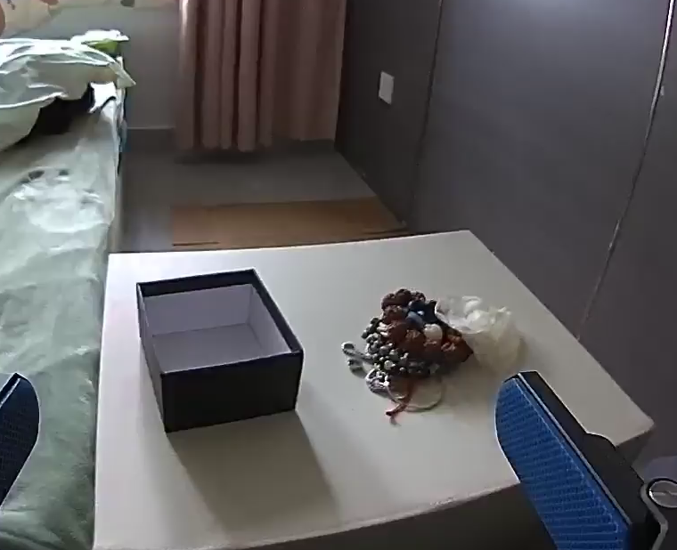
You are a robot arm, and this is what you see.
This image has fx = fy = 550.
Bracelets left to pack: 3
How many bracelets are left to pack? 3 bracelets
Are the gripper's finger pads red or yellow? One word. Blue
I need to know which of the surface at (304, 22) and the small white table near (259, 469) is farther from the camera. The surface at (304, 22).
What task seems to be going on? Putting beaded jewelry away
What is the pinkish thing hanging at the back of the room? It is a curtain.
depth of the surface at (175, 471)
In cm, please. Approximately 34.5 cm.
